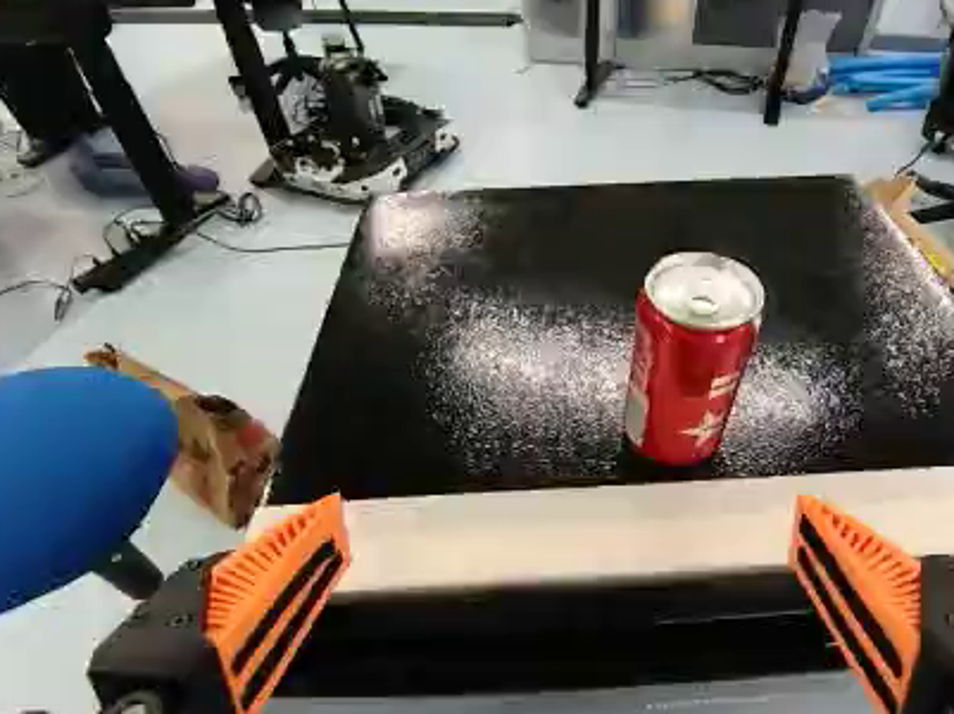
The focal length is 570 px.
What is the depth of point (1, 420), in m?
0.605
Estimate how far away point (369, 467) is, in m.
0.327
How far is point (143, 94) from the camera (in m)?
3.001
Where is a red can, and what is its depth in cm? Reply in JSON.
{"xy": [683, 384], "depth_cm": 26.6}
